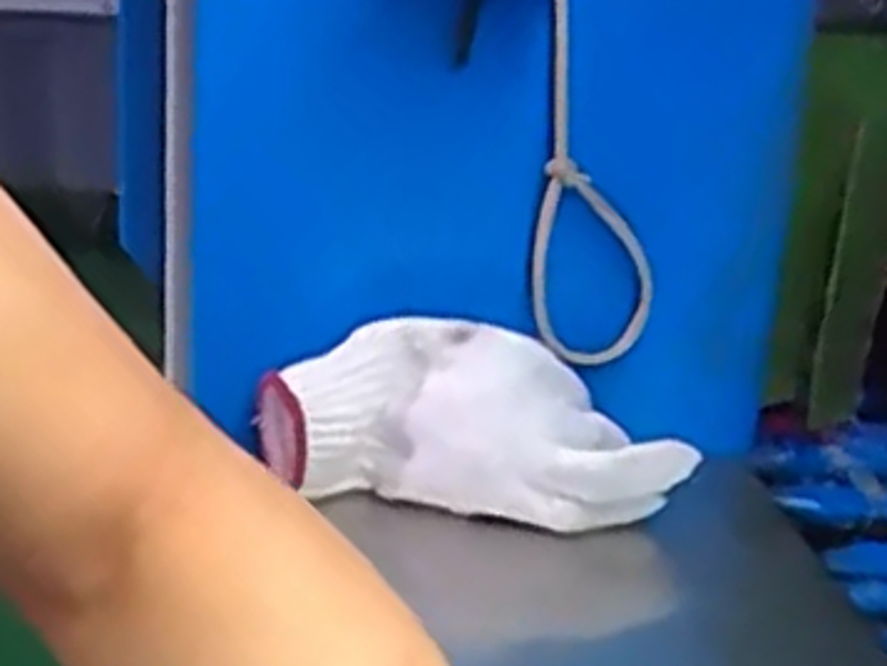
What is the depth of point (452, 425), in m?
0.620
